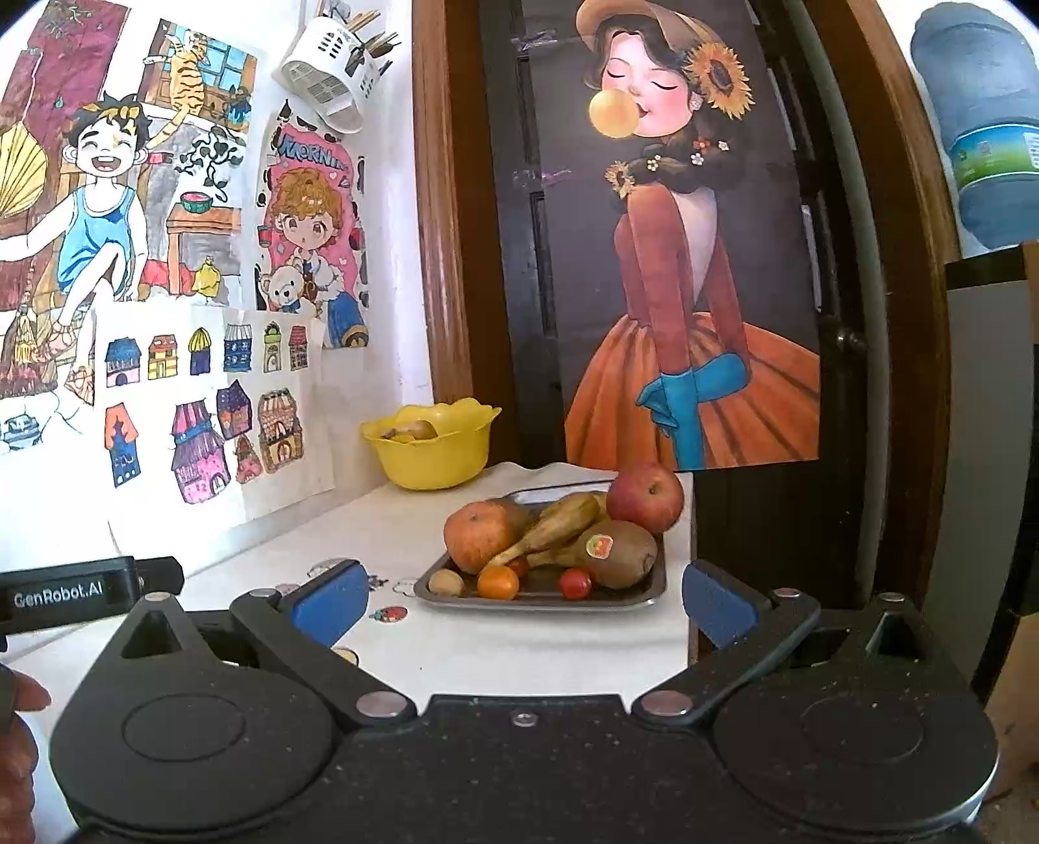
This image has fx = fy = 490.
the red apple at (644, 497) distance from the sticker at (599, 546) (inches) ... 2.7
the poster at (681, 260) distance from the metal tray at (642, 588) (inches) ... 32.9
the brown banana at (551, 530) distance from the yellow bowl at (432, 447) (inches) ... 12.7
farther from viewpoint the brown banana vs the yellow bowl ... yellow bowl
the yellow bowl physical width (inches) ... 7.0
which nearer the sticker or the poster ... sticker
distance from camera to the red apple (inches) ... 16.2
